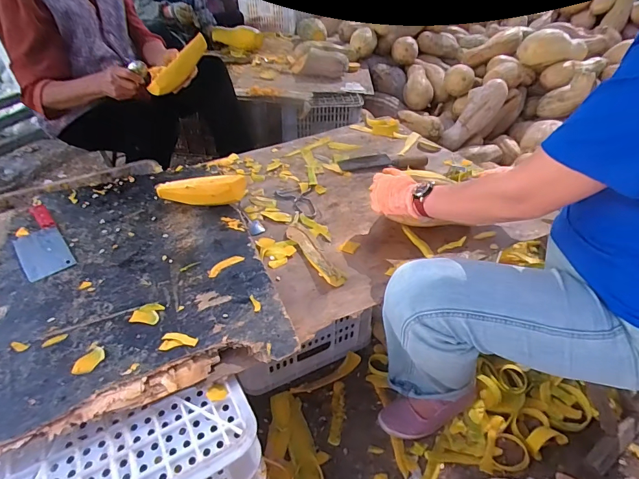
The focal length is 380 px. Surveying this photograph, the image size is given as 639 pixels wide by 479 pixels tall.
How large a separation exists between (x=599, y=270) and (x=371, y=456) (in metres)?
0.551

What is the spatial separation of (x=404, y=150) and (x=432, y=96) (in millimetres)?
862

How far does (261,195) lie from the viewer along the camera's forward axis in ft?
3.184

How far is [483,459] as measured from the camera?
769mm

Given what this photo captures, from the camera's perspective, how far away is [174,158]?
1676 millimetres

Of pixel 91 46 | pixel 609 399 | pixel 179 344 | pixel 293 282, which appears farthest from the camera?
pixel 91 46

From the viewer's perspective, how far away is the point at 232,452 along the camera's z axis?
516 mm

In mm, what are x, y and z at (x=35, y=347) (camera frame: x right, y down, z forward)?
(-440, 167, 591)

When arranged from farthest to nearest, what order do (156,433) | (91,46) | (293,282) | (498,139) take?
(498,139), (91,46), (293,282), (156,433)

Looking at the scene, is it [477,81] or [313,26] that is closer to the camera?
[477,81]

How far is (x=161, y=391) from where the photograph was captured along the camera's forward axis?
1.822ft

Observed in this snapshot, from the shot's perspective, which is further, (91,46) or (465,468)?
(91,46)

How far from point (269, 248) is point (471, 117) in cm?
119.0

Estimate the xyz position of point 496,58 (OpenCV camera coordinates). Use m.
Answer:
(0.859, -0.881, 1.854)

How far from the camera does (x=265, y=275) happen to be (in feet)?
2.383

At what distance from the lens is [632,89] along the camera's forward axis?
17.71 inches

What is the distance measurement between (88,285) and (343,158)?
0.729m

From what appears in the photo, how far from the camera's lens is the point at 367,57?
1922 millimetres

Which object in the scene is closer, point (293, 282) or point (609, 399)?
point (293, 282)

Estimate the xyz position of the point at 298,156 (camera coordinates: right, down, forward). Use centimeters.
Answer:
(-6.2, -24.4, 112.8)

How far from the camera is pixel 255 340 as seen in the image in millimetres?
603

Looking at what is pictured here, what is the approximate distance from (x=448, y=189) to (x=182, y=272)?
511 millimetres

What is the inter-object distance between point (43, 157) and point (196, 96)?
0.697m
